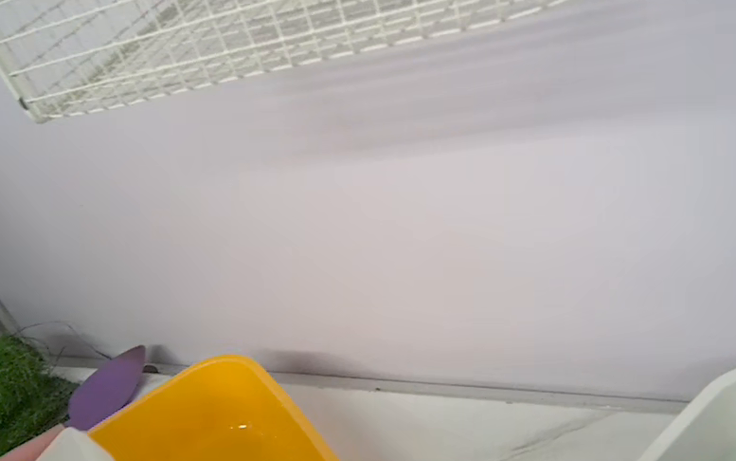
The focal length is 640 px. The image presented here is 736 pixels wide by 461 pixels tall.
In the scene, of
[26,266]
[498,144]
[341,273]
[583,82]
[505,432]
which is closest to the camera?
[583,82]

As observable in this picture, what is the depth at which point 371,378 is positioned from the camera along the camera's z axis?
0.592m

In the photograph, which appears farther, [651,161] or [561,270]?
[561,270]

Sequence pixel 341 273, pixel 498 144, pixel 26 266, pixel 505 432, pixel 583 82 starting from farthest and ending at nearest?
pixel 26 266 → pixel 341 273 → pixel 505 432 → pixel 498 144 → pixel 583 82

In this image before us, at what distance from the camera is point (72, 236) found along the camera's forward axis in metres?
0.656

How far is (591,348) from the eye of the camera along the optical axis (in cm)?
48.6

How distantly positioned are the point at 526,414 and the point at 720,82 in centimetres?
24.3

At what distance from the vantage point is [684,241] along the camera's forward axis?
42.2 centimetres

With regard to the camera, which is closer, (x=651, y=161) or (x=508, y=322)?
(x=651, y=161)

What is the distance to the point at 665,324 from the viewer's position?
1.491 ft

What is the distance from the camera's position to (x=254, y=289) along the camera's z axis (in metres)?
0.594

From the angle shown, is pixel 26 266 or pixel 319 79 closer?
pixel 319 79

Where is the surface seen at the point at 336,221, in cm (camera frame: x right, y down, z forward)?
(-2.6, -0.3, 51.7)

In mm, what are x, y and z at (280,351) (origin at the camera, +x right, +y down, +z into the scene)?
(-89, 115, 625)

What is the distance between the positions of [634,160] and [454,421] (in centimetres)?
22.2

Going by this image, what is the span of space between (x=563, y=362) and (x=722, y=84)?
0.216 meters

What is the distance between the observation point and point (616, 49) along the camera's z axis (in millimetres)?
384

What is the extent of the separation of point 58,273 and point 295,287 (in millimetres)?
311

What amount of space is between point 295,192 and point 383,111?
103mm

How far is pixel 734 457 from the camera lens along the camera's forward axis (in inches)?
14.77

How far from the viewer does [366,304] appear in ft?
1.804

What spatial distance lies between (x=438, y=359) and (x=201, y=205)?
243mm

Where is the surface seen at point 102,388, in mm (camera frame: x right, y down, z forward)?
(-286, 159, 655)
